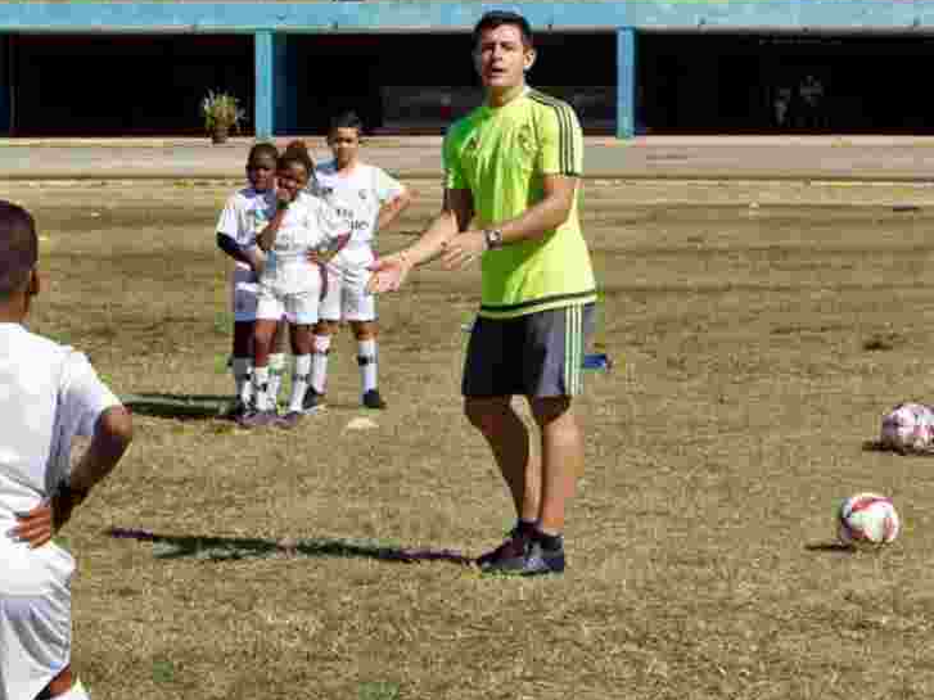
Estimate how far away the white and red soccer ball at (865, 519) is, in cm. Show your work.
Edge pixels: (836, 519), (901, 519)
Physical size ~ 30.2 cm
Apparent size = 901 - 836 = 65 px
Focal length ~ 2270 px
Depth = focal length * physical size / apparent size = 2270 * 30.2 / 65 = 1054.7 cm
